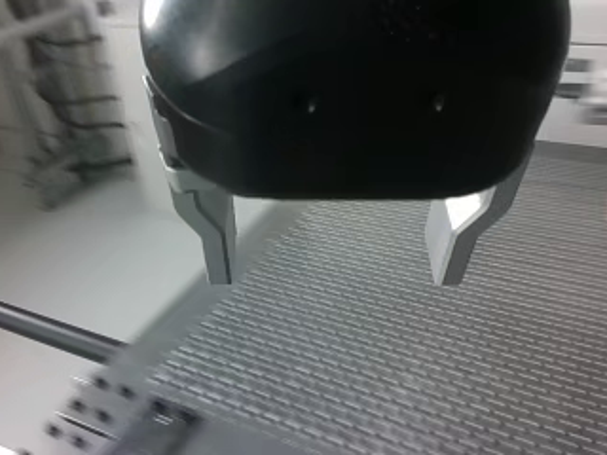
### Depth-wise, which is further back, the spot at pixel [264, 385] or the spot at pixel [54, 321]?
I'd go with the spot at pixel [54, 321].

### Does the spot at pixel [348, 279] fall at a range of less than 35 cm from the camera?
Nope

### Need depth of the spot at pixel [42, 82] from the camera.
That's 218 cm.

### What's the straight distance from the spot at pixel [42, 82] over to the spot at pixel [2, 425]?
It comes to 130 cm.

